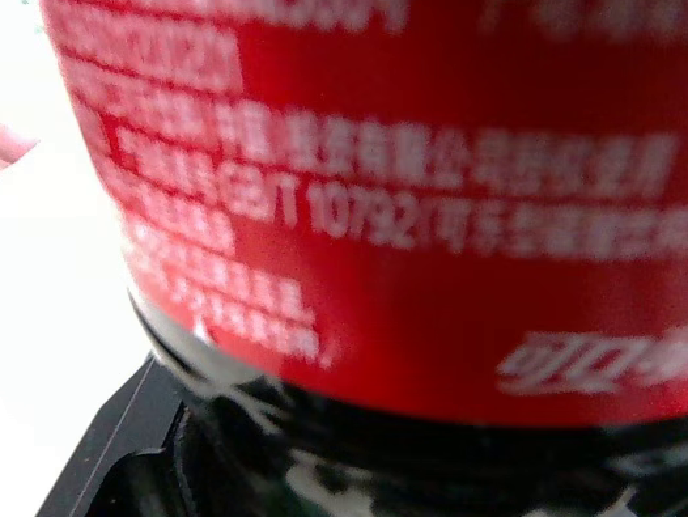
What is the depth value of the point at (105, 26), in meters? 0.047
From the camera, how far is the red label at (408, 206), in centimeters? 4.3
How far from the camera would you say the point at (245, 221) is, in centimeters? 4.9
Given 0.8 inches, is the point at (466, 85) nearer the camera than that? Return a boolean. False
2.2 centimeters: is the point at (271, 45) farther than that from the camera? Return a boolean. True
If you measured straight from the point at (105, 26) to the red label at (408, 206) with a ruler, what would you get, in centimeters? 3.2
